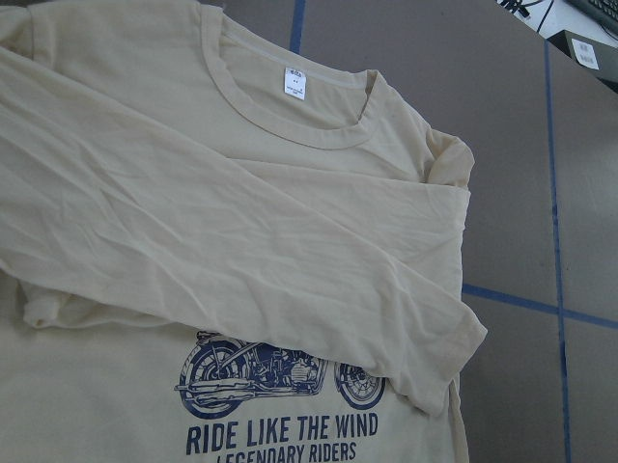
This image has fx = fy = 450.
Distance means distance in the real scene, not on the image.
> how far is it pixel [36, 427] to pixel [490, 271]
42.4 cm
> Range to pixel [548, 124]?
61.3 cm
> Depth of pixel [300, 269] from the viewer?
34.2 cm
